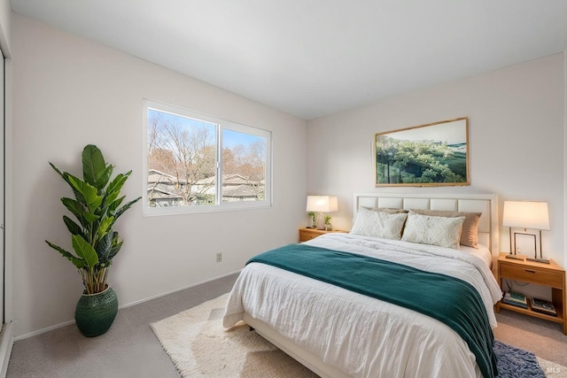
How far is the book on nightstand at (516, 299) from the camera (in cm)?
238.5
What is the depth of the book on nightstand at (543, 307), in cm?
226.8
